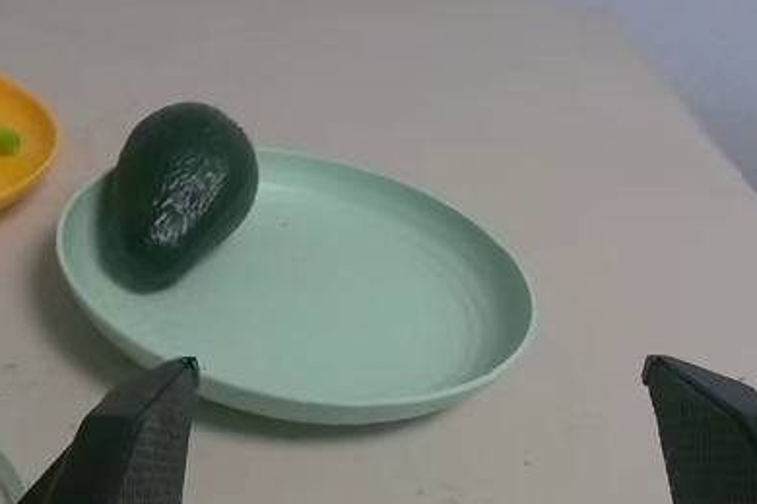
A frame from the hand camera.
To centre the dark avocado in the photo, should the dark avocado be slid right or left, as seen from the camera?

Right

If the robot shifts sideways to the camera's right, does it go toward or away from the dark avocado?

Away from

